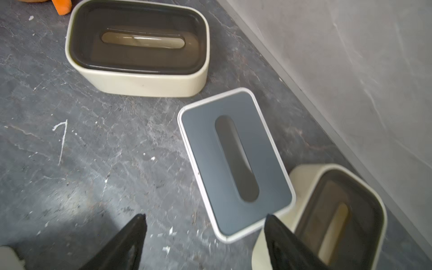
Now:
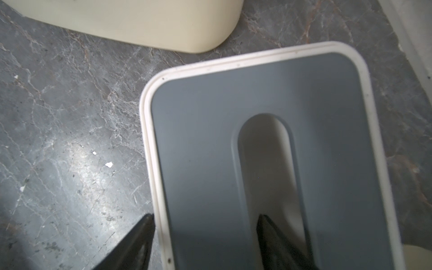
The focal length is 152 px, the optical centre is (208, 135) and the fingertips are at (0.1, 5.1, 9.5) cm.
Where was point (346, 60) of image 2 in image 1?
[247, 93]
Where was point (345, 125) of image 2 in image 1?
[251, 114]
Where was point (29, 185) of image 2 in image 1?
[110, 178]
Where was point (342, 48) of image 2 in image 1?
[245, 89]
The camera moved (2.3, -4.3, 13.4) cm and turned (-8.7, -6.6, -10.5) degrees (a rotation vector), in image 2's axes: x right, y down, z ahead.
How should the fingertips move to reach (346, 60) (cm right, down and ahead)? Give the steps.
In image 1: (247, 93)
Lens distortion: small
Corrected for the turn = (247, 93) rotated by (8.7, 6.6, 10.5) degrees = (279, 75)
Shift in x = 279 - 346 = -67 px
Pixels from centre = 279 - 208 = 71 px
Depth = (focal length × move right - pixels from centre × move ahead) / shift = (152 × 2.3 - 71 × 13.4) / (-67) = (349.6 - 951.4) / (-67) = -601.8 / (-67) = 9.0 cm
Right of the camera ≈ 8.2 cm
Down from the camera ≈ -4.1 cm
Offset = (right, down, depth) - fingertips = (8.2, -4.1, 9.0) - (0.1, 5.1, 9.5) = (8.1, -9.2, -0.5) cm
Is that point where the fingertips would close? no
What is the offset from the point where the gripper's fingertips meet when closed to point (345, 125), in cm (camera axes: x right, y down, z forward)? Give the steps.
In image 1: (251, 114)
Lens distortion: small
Corrected for the turn = (251, 114) rotated by (8.7, 6.6, 10.5) degrees = (278, 99)
Shift in x = 278 - 345 = -67 px
Pixels from centre = 278 - 208 = 70 px
Depth = (focal length × move right - pixels from centre × move ahead) / shift = (152 × 2.3 - 70 × 13.4) / (-67) = (349.6 - 938) / (-67) = -588.4 / (-67) = 8.8 cm
Right of the camera = (x - centre x) × depth / focal length = (345 - 208) × 8.8 / 152 = 7.9 cm
Down from the camera = (y - centre y) × depth / focal length = (125 - 135) × 8.8 / 152 = -0.6 cm
Offset = (right, down, depth) - fingertips = (7.9, -0.6, 8.8) - (0.1, 5.1, 9.5) = (7.8, -5.7, -0.7) cm
Is that point where the fingertips would close? no
